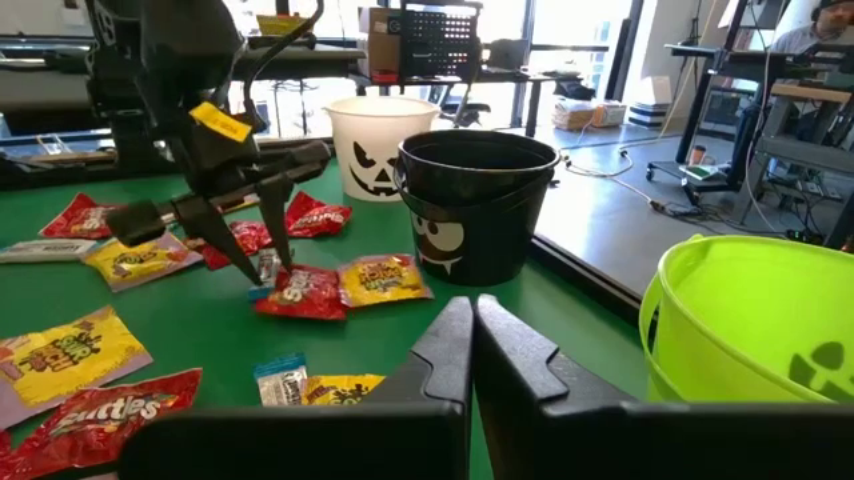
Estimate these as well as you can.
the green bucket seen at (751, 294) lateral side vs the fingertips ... right
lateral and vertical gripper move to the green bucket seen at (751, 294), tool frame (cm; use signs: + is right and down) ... (18, 6)
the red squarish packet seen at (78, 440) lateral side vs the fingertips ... left
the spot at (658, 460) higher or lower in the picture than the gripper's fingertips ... lower
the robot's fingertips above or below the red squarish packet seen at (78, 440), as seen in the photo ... above
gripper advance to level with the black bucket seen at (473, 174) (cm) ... 25
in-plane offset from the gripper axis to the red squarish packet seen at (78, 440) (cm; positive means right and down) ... (-20, 12)
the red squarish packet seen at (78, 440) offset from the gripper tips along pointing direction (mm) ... 77
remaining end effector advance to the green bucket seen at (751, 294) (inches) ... 5
